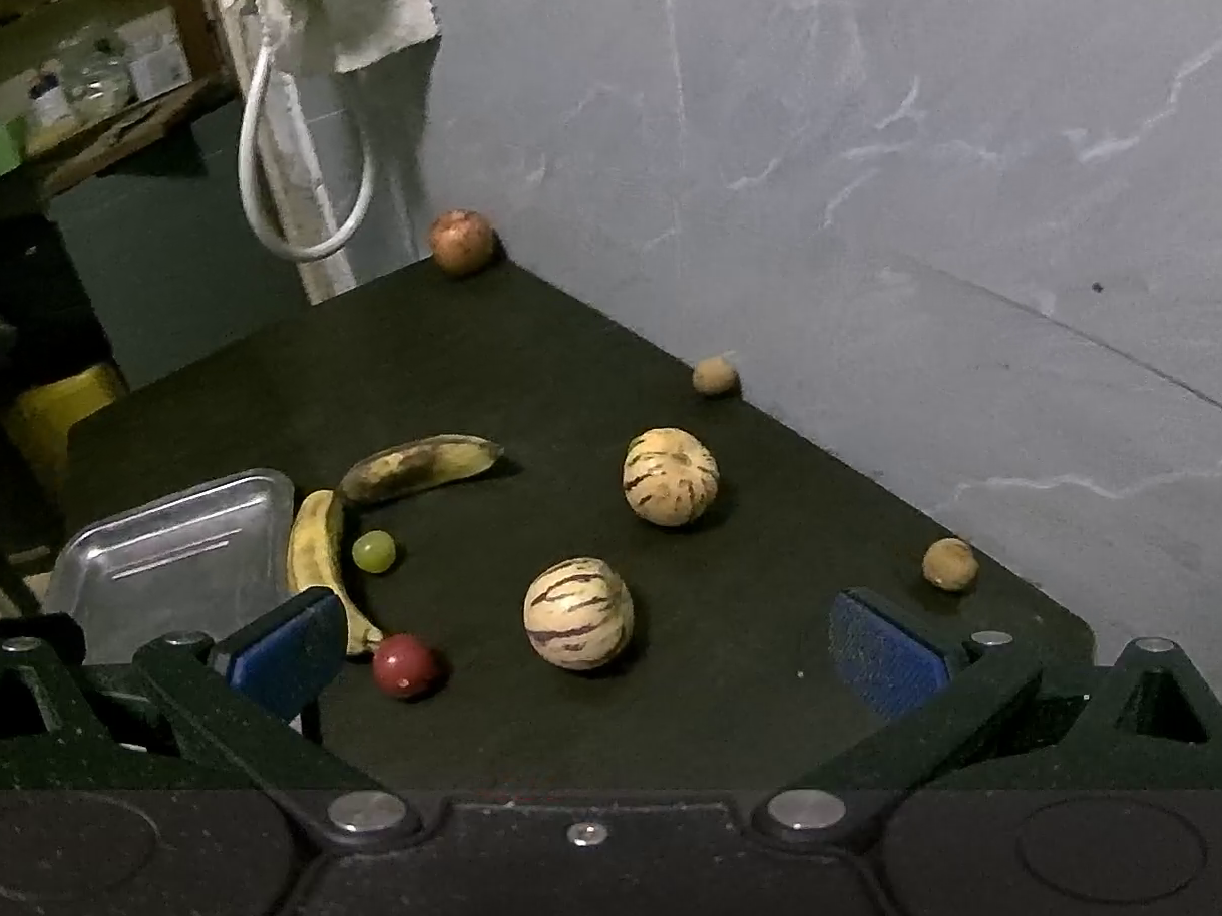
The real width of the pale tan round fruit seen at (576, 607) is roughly 2 in.
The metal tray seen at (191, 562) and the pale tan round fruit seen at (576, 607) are 11 in apart.
